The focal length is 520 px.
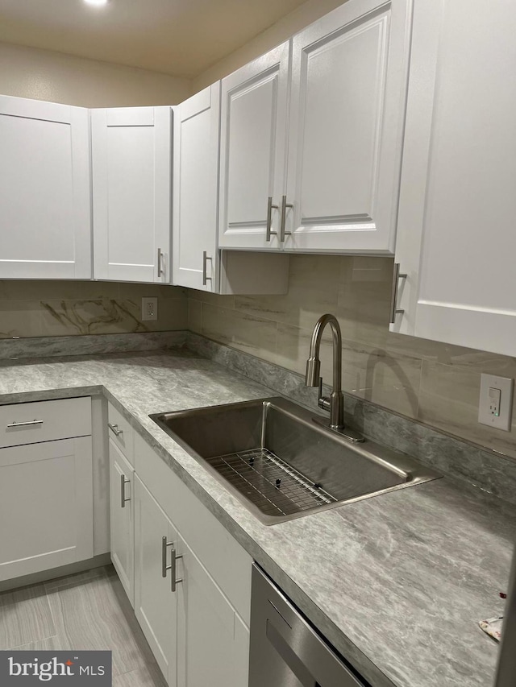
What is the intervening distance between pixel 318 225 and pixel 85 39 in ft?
5.41

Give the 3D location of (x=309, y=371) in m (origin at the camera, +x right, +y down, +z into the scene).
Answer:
(0.15, 0.08, 1.46)

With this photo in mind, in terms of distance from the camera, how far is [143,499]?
1772 millimetres

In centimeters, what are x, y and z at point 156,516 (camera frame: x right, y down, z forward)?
(-33, 55, 165)

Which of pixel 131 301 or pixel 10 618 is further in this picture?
pixel 131 301

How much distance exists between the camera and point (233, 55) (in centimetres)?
238

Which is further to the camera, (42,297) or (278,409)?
(42,297)

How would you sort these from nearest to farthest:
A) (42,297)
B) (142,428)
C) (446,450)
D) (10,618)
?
(446,450)
(142,428)
(10,618)
(42,297)

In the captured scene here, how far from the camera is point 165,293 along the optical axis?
287 centimetres

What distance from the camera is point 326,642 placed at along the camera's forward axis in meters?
0.84

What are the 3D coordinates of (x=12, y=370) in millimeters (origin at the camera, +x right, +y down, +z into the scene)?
(-1100, 119, 2309)

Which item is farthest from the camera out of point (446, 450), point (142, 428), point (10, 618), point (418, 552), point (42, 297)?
point (42, 297)

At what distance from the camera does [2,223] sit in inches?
86.0

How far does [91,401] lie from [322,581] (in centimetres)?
150

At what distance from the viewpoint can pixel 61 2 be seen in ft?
6.28

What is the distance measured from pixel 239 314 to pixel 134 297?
0.70 meters

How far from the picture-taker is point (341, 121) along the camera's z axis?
4.07 ft

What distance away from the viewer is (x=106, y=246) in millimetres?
2348

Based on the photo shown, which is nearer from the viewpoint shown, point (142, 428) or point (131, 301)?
point (142, 428)

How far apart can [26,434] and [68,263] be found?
78 cm

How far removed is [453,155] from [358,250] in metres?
0.32

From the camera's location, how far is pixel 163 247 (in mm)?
2285

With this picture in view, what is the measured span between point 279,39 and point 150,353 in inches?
62.7
